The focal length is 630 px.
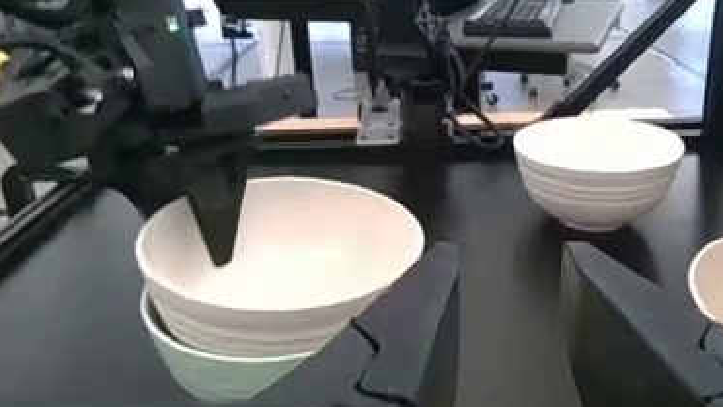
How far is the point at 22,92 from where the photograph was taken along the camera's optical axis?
11.69 inches

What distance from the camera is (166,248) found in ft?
1.202

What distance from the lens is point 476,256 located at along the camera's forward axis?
1.729 ft

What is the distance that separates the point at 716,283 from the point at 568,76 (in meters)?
0.764

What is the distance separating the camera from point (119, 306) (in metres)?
0.502

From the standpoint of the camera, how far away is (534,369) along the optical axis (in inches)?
15.54

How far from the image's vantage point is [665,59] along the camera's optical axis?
3547 millimetres

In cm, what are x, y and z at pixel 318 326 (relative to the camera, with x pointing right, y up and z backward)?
(-1.9, -5.7, -30.7)

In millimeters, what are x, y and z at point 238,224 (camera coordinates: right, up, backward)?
(-75, -13, -412)

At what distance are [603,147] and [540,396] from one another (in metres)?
0.298

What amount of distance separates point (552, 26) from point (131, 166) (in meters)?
0.892

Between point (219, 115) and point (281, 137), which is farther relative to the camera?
point (281, 137)

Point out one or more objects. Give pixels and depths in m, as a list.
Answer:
- mint green bowl (207,367): 0.320 m

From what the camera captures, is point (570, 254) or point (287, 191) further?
point (287, 191)

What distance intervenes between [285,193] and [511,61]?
30.09 inches

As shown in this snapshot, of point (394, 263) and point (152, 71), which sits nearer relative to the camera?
point (152, 71)

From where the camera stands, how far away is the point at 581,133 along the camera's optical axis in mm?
595

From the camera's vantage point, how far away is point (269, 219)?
420mm
